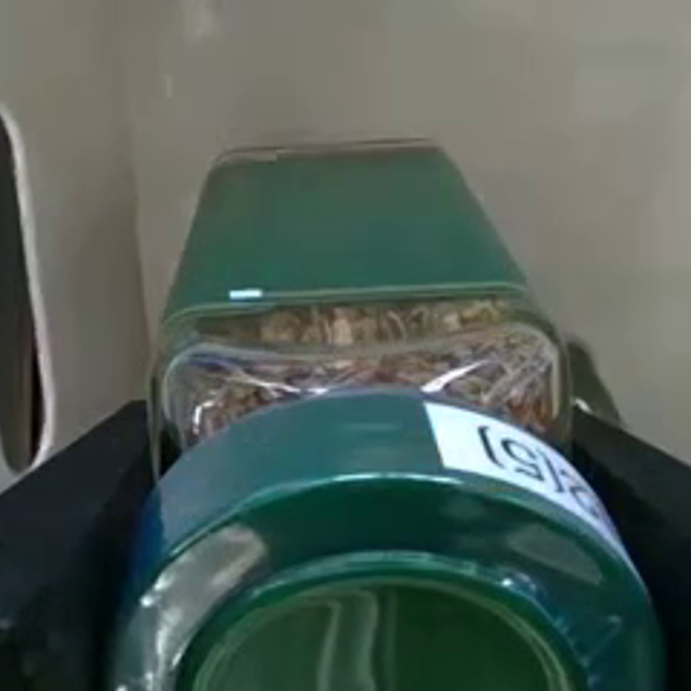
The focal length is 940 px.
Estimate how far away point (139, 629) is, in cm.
6.9
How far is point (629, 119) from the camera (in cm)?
17.6
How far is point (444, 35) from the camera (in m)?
0.175
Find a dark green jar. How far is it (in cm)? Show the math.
Position in the image: (390, 623)
Edges: (128, 590), (643, 590)
Size in pixels = 643 - 128 = 515 px
True size ≈ 3.8 cm
Depth = focal length · true size / size in pixels = 940 · 3.8 / 515 = 6.9 cm
